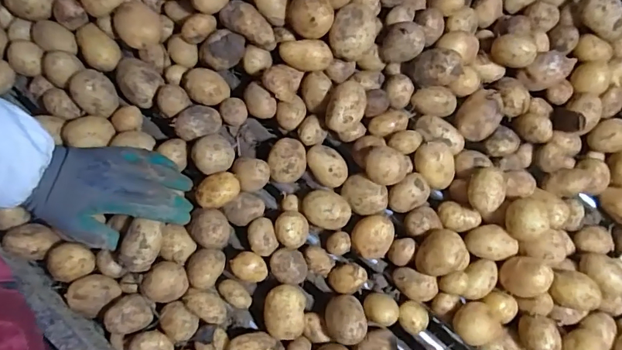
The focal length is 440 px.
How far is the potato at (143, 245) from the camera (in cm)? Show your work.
Edge pixels: (150, 220), (131, 272)
Physical size ≈ 6.2 cm
Size in pixels = √((150 - 131)² + (272 - 220)²) = 55 px
Distance from the camera = focal length · physical size / size in pixels = 440 · 6.2 / 55 = 49.6 cm
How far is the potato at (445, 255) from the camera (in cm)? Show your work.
Edge pixels: (415, 255), (469, 255)
Physical size ≈ 6.2 cm
Size in pixels = 469 - 415 = 54 px
Distance from the camera = focal length · physical size / size in pixels = 440 · 6.2 / 54 = 50.5 cm
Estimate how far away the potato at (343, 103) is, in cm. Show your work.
Edge pixels: (345, 81), (345, 131)
Physical size ≈ 6.2 cm
Size in pixels = 131 - 81 = 50 px
Distance from the camera = focal length · physical size / size in pixels = 440 · 6.2 / 50 = 54.6 cm
